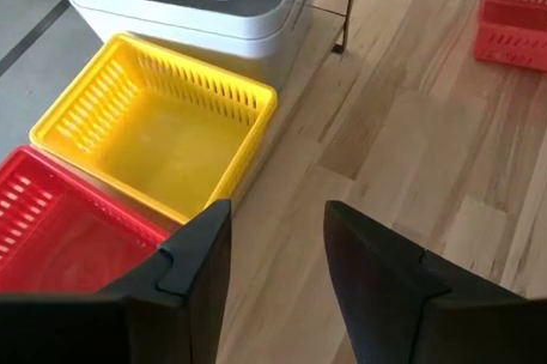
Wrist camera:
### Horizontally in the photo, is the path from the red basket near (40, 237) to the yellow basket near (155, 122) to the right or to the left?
Right.

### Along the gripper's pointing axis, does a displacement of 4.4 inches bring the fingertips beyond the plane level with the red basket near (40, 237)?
No.

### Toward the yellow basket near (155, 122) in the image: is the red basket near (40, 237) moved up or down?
Up.

